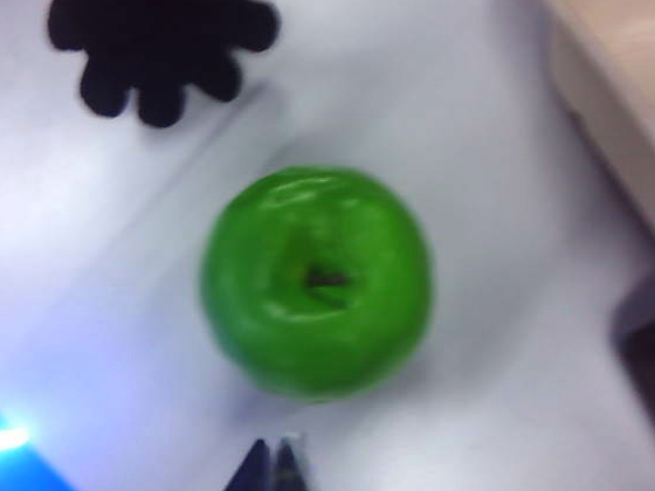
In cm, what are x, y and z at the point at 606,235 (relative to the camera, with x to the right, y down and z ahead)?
(11.9, -0.4, 22.9)

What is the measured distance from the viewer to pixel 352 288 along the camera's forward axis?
0.527ft

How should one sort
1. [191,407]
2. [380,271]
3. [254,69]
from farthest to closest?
1. [254,69]
2. [191,407]
3. [380,271]

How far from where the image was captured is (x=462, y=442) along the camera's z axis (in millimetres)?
217

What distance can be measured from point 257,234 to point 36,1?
7.17 inches

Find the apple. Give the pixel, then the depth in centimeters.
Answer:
(316, 281), 16.6 centimeters

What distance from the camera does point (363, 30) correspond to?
0.245 metres

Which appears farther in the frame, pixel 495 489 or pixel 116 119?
pixel 116 119

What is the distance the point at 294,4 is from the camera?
248 mm

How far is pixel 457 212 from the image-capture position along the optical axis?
0.232m

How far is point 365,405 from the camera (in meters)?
0.220

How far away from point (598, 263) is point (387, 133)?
4.14 inches

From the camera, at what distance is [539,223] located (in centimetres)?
23.0

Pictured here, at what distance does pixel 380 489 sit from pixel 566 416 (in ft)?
0.264

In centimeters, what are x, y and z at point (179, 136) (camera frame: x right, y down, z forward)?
(-6.7, -4.9, 23.9)

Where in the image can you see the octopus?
[161, 35]

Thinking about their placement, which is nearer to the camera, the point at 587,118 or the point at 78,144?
the point at 587,118

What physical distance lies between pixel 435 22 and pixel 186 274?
0.526 ft

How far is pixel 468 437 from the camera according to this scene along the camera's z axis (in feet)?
0.713
